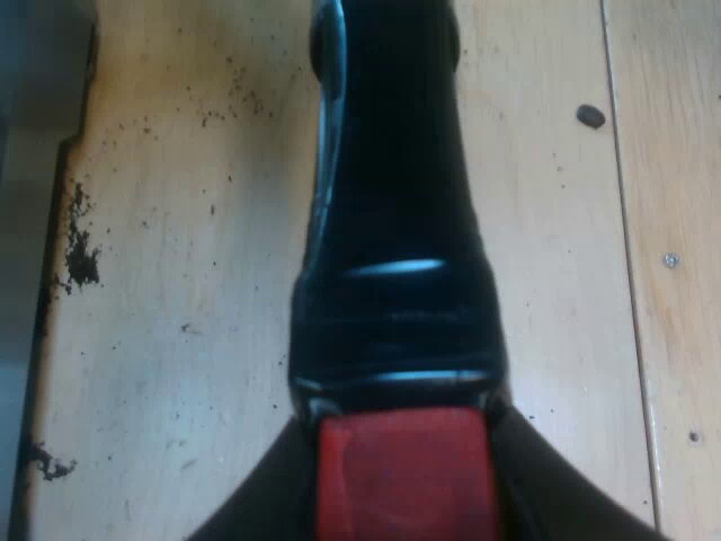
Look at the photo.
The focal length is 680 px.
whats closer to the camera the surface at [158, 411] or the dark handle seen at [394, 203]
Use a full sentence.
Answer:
Of the surface at [158, 411] and the dark handle seen at [394, 203], nearest the camera position is the dark handle seen at [394, 203].
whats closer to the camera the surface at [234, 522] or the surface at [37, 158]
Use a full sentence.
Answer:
Of the surface at [234, 522] and the surface at [37, 158], nearest the camera position is the surface at [234, 522].
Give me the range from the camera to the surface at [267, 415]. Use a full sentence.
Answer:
Relative to the camera, the surface at [267, 415] sits at a depth of 10.6 inches.
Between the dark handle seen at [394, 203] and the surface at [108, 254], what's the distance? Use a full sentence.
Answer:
The direct distance between the dark handle seen at [394, 203] and the surface at [108, 254] works out to 8.8 inches.
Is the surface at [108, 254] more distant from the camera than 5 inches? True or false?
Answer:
true
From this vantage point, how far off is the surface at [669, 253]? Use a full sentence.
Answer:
The range from the camera to the surface at [669, 253] is 11.2 inches.
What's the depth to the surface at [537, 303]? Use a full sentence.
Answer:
The surface at [537, 303] has a depth from the camera of 11.0 inches.
